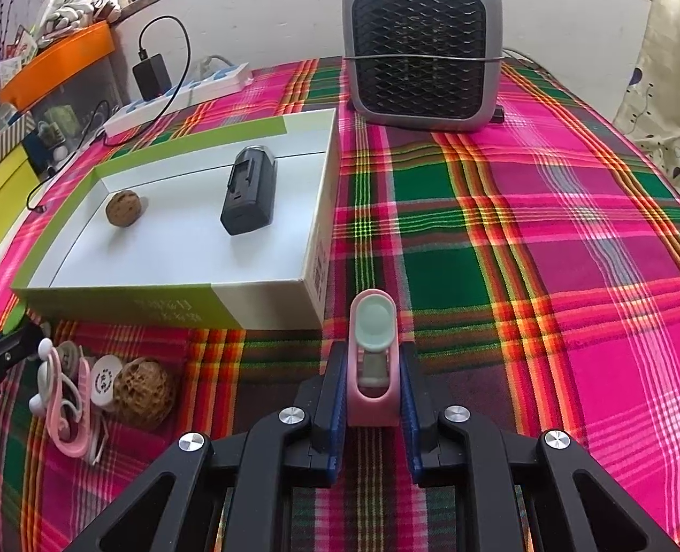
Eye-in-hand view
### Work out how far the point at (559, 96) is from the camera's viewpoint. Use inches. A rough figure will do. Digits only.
11

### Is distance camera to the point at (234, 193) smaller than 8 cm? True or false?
false

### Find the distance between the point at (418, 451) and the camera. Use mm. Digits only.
70

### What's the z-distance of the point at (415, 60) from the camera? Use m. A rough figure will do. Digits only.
0.19

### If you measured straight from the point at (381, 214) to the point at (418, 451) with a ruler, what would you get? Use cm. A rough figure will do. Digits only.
14

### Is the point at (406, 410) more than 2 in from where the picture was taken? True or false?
true

